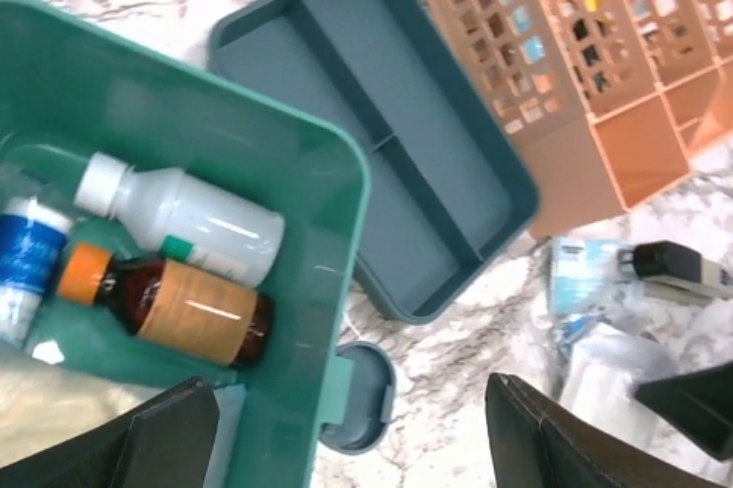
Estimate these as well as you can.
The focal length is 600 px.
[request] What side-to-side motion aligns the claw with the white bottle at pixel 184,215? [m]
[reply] 0.088 m left
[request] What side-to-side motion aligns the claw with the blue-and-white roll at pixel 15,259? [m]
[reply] 0.156 m left
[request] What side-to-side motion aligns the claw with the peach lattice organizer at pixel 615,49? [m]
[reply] 0.188 m right
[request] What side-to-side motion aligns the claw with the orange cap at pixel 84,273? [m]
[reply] 0.129 m left
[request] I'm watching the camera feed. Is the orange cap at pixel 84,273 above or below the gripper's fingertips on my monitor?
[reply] above
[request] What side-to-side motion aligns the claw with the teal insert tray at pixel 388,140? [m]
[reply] 0.016 m right
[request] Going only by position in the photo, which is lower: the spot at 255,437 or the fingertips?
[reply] the spot at 255,437
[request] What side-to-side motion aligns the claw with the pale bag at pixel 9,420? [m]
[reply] 0.137 m left
